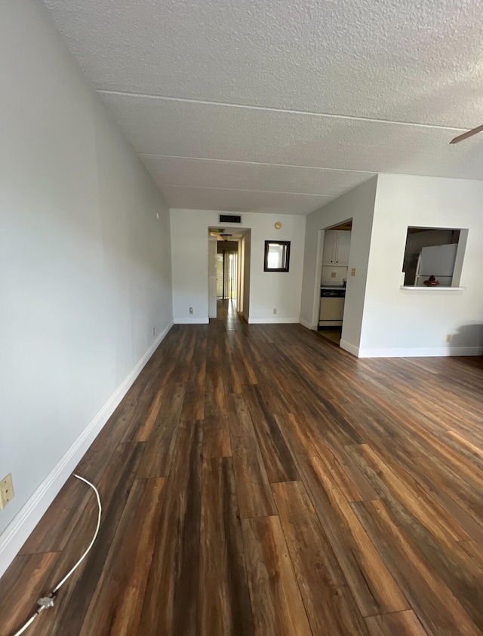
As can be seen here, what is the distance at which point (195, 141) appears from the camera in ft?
7.69

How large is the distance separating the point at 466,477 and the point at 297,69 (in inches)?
106

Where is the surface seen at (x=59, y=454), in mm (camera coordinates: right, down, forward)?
(-992, 747, 1323)

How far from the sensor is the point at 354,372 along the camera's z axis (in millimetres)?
2979

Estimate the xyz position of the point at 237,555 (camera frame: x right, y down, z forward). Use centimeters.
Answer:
(-2, 99, 101)

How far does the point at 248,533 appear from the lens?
1.09 meters

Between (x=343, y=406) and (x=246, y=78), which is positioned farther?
(x=343, y=406)

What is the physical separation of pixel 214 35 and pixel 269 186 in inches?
92.8

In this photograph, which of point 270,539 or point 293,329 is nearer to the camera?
point 270,539

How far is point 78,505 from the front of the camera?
1.22m

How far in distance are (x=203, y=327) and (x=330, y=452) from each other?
3867 mm

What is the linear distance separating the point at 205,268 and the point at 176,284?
0.70 meters

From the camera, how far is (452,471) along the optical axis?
1.49 m

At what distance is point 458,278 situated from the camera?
11.3 ft

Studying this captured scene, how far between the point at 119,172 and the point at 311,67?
1.69 meters

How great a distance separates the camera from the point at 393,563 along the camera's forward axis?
990mm

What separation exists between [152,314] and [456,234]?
537 cm

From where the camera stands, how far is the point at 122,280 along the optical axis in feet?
7.36

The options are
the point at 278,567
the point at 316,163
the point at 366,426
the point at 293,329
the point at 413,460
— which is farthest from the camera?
the point at 293,329

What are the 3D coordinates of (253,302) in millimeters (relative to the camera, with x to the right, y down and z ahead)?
(284, -345, 5527)

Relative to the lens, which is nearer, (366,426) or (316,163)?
(366,426)

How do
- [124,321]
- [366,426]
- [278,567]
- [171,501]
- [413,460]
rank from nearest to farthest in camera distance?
[278,567] < [171,501] < [413,460] < [366,426] < [124,321]

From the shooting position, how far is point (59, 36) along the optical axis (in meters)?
1.31
